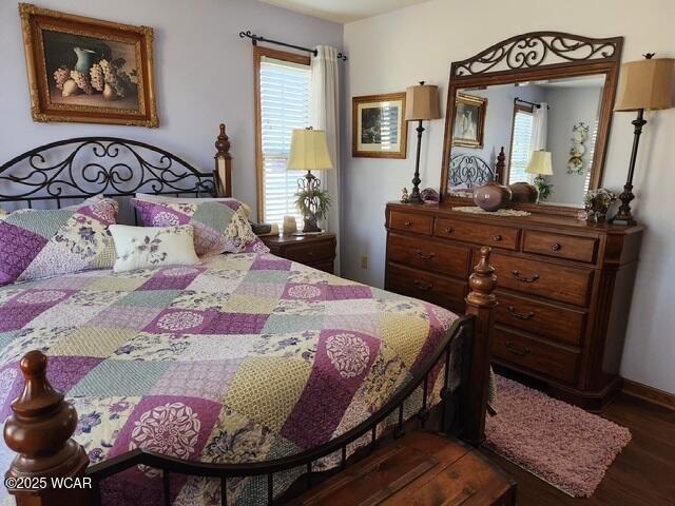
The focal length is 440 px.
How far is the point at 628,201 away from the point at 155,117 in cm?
292

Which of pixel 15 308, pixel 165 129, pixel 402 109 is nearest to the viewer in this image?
pixel 15 308

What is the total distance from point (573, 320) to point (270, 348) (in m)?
1.80

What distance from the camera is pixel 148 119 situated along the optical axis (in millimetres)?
2947

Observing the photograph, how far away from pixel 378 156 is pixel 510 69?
1.29 metres

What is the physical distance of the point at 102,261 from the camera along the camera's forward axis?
2.26 m

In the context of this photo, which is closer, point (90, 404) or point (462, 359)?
point (90, 404)

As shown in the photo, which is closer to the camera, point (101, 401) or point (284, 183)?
point (101, 401)

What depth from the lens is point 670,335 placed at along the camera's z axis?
2.48 metres

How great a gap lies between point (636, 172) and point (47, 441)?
9.44ft

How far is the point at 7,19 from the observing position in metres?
2.40

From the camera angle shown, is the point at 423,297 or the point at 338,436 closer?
the point at 338,436

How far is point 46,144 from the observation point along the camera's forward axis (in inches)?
102

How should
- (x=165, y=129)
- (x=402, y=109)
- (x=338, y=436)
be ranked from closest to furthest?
(x=338, y=436) < (x=165, y=129) < (x=402, y=109)

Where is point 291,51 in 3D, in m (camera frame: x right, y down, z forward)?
(-0.37, -1.65, 3.61)

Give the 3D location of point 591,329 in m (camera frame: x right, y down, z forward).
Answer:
(1.34, 0.41, 2.35)

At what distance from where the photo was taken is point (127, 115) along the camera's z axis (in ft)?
9.36

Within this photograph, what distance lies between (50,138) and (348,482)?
2585mm

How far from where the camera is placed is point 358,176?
4090mm

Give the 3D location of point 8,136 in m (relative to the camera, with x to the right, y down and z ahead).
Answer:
(-1.84, -0.65, 2.48)

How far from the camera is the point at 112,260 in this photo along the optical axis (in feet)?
7.48

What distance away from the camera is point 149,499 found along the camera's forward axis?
1028mm

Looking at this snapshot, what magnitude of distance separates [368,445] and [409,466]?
221 mm
